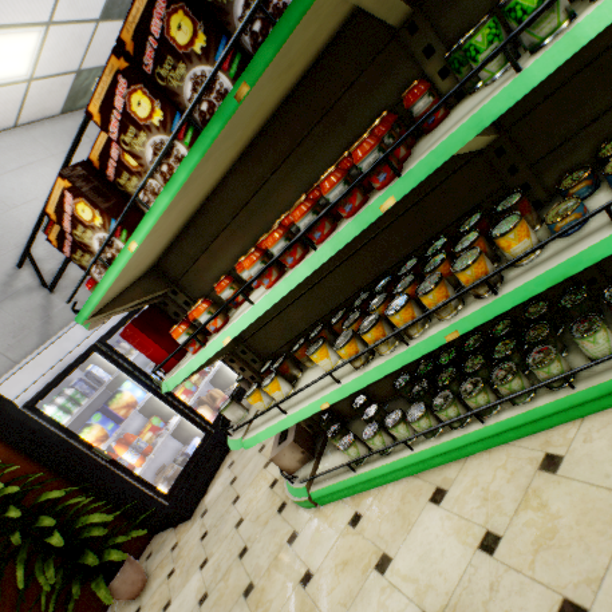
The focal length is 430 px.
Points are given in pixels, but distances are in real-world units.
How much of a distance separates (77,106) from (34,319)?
13.5ft

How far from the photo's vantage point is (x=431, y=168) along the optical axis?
144cm

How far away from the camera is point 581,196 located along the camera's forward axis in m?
1.66

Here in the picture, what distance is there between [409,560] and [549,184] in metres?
1.89

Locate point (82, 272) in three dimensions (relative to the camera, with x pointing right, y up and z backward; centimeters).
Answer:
(-309, 42, -652)

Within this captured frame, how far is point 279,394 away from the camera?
265 centimetres

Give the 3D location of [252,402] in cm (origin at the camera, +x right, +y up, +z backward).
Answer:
(-33, -64, -279)

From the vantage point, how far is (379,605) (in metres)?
1.88

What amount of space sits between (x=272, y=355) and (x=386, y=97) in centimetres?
180

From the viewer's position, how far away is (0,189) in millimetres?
6444

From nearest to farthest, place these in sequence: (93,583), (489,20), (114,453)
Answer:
(489,20) → (93,583) → (114,453)

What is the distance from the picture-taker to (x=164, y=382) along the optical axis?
9.31 ft

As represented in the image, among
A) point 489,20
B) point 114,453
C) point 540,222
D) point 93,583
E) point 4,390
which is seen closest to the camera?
point 489,20

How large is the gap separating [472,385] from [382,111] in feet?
4.45

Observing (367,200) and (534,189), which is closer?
(367,200)

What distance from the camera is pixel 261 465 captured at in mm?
4250

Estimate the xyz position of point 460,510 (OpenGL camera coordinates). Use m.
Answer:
(0.75, -1.00, -1.92)

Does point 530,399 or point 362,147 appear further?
point 530,399

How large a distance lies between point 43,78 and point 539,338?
24.5ft

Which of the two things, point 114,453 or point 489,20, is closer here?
point 489,20

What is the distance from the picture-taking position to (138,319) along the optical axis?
299cm

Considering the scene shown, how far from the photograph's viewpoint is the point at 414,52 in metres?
1.80

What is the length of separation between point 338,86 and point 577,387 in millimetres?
1700
